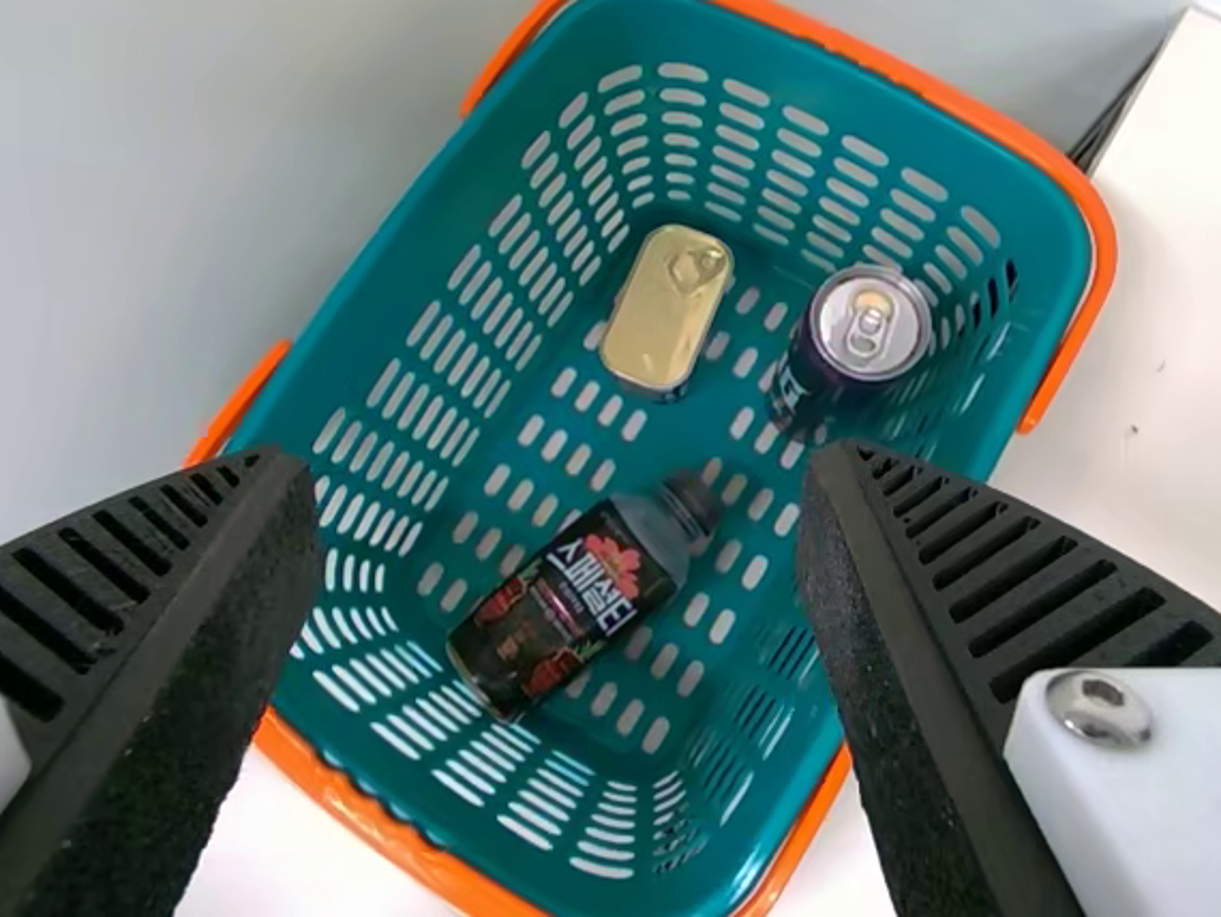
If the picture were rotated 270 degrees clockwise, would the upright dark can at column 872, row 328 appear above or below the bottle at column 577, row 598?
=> above
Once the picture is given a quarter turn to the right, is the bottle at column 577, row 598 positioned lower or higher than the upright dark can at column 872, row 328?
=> higher
